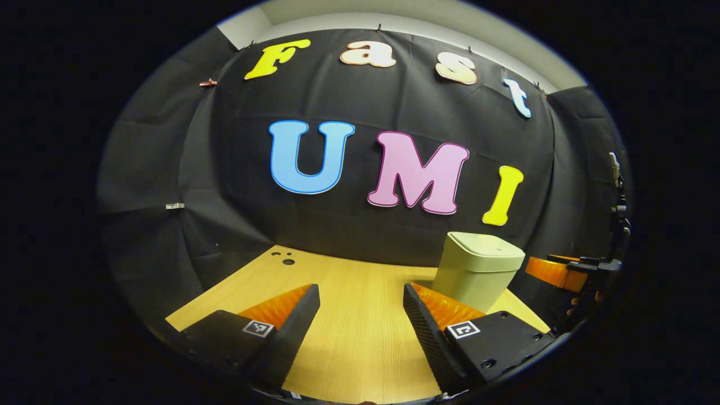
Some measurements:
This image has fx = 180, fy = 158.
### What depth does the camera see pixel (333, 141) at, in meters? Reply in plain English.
Pixel (333, 141) lies at roughly 0.616 m from the camera.

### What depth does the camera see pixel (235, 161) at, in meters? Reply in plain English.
Pixel (235, 161) lies at roughly 0.634 m from the camera.

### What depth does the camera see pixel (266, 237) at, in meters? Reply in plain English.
Pixel (266, 237) lies at roughly 0.772 m from the camera.

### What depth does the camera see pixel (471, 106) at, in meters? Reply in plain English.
Pixel (471, 106) lies at roughly 0.514 m from the camera.

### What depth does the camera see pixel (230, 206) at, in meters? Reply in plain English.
Pixel (230, 206) lies at roughly 0.684 m from the camera.

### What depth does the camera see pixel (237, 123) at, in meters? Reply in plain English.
Pixel (237, 123) lies at roughly 0.585 m from the camera.

